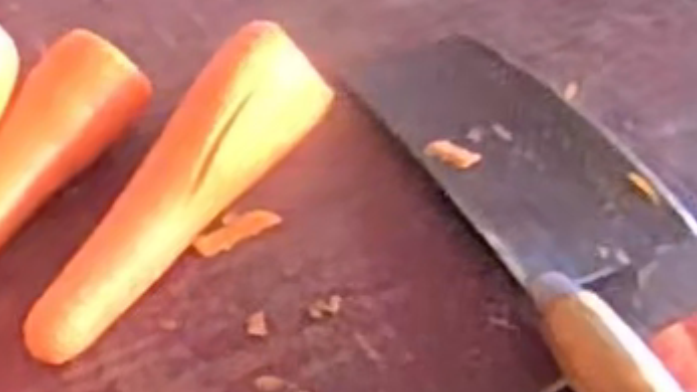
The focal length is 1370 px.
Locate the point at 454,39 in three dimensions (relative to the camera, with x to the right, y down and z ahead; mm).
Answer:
(54, -80, 701)

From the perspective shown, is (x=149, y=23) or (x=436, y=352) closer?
(x=436, y=352)

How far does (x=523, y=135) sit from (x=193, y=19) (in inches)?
7.35

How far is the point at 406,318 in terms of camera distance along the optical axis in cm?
58.3

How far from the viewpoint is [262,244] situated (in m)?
0.61

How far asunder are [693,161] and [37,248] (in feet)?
0.99

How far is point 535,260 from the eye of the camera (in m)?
0.59

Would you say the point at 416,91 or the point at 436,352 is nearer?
the point at 436,352

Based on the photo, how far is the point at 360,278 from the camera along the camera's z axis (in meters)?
0.60

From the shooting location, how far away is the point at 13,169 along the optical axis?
0.59 meters

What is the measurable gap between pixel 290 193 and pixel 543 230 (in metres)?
0.12

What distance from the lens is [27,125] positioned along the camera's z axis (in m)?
0.61

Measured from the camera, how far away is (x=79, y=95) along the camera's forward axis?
0.62m

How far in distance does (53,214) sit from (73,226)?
0.01 m

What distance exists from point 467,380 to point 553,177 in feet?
0.38

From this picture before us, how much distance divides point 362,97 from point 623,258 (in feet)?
0.51

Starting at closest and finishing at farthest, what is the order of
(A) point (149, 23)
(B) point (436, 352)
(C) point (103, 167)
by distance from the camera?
(B) point (436, 352), (C) point (103, 167), (A) point (149, 23)

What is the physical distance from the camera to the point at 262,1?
28.48 inches

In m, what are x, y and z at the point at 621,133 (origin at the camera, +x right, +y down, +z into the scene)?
(0.127, -0.029, 0.654)

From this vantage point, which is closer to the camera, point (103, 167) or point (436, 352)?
point (436, 352)

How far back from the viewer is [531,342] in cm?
57.0

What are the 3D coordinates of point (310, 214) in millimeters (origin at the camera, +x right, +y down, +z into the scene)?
(-17, 8, 625)

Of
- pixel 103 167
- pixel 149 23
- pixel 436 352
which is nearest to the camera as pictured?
pixel 436 352
